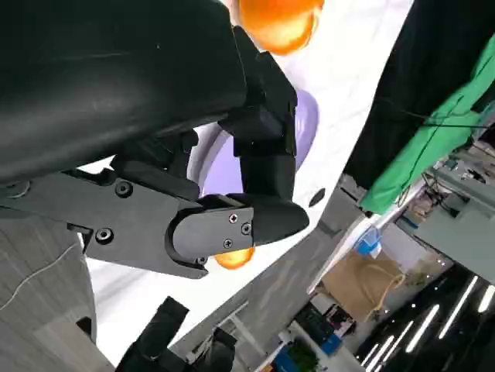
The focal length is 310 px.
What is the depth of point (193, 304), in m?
0.586
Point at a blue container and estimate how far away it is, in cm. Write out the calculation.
Location: (367, 242)
Endpoints: (358, 252), (378, 230)
Apparent span = √((378 - 358)² + (252 - 230)²) = 30 px
Physical span ≈ 12.4 cm
Distance = focal length × physical span / apparent span = 310 × 12.4 / 30 = 128.1 cm
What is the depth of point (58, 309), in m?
1.274
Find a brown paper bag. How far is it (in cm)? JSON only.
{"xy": [363, 284], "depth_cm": 121.4}
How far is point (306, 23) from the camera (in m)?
0.244
